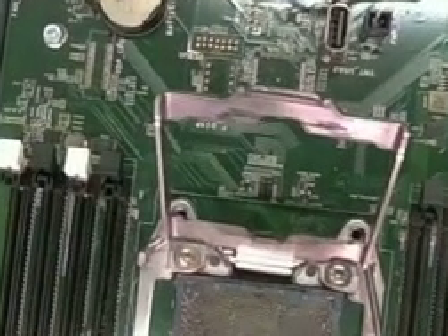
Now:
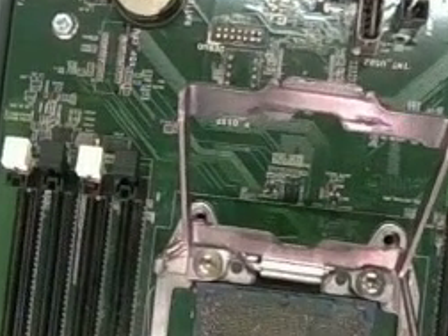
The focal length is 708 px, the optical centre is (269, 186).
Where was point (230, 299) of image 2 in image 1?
[208, 290]
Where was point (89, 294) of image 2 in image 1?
[77, 285]
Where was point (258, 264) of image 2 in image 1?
[234, 257]
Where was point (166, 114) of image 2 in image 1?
[148, 118]
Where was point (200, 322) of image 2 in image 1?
[180, 311]
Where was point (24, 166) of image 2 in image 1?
[16, 166]
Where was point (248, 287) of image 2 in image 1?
[224, 278]
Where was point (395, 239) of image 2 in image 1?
[362, 234]
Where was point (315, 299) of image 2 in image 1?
[287, 290]
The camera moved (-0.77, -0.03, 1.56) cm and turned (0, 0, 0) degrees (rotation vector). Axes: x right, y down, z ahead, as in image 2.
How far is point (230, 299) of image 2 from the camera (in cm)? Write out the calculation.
In image 1: (208, 290)
Lens distortion: small
Without the rotation = (208, 290) rotated by (0, 0, 0) degrees = (208, 290)
Shift in x = 208 - 230 = -22 px
Pixels from centre = 208 - 269 = -61 px
Depth = (focal length · move right - pixels from centre · move ahead) / shift = (708 · (-0.77) - (-61) · 1.56) / (-22) = (-545.16 - (-95.16)) / (-22) = -450 / (-22) = 20.5 cm
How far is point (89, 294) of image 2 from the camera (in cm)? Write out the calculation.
In image 1: (77, 285)
Lens distortion: small
Without the rotation = (77, 285) rotated by (0, 0, 0) degrees = (77, 285)
Shift in x = 77 - 89 = -12 px
Pixels from centre = 77 - 269 = -192 px
Depth = (focal length · move right - pixels from centre · move ahead) / shift = (708 · (-0.77) - (-192) · 1.56) / (-12) = (-545.16 - (-299.52)) / (-12) = -245.64 / (-12) = 20.5 cm
